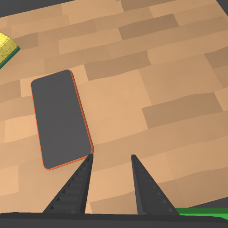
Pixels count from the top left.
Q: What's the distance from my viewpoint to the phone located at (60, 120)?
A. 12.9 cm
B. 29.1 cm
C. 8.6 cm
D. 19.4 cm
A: D
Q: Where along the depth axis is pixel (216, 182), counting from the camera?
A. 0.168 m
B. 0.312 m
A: A
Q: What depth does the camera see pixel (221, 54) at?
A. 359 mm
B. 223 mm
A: B
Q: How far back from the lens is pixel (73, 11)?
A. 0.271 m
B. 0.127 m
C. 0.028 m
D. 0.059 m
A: A
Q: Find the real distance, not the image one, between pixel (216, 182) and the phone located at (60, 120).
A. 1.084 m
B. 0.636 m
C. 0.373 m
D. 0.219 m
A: D
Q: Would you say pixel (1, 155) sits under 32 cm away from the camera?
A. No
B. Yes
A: B
